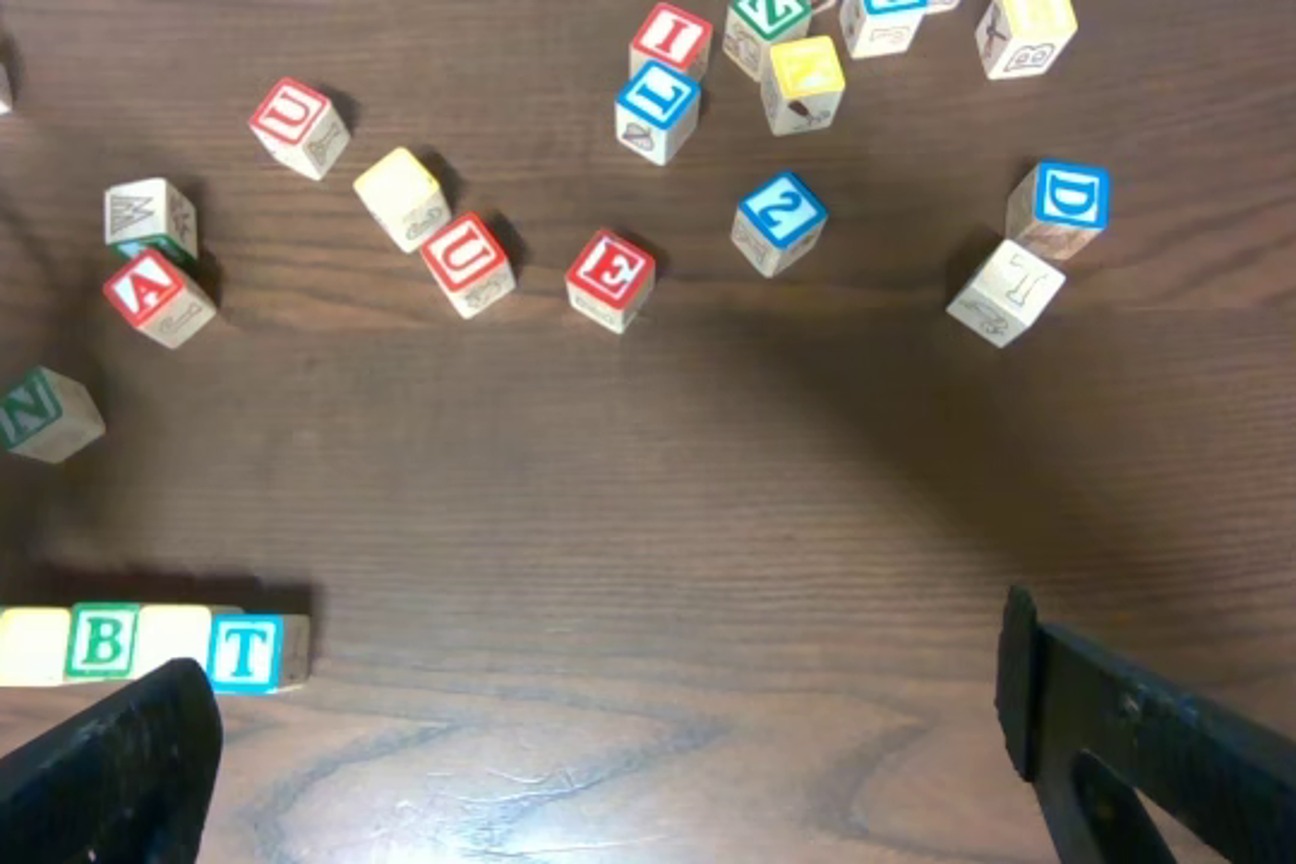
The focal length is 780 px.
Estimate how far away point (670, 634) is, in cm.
33.4
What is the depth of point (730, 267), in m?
0.374
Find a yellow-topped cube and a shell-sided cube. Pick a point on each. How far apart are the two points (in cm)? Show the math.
Yellow-topped cube: at (800, 87), depth ≈ 36.2 cm
Shell-sided cube: at (298, 128), depth ≈ 36.8 cm
Offset across the image ≈ 23.7 cm
Depth offset = 36.8 - 36.2 = 0.6 cm
Total distance = √(offset across the image² + depth offset²) = √(23.7² + 0.6²) = 23.7 cm
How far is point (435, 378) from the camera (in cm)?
36.7
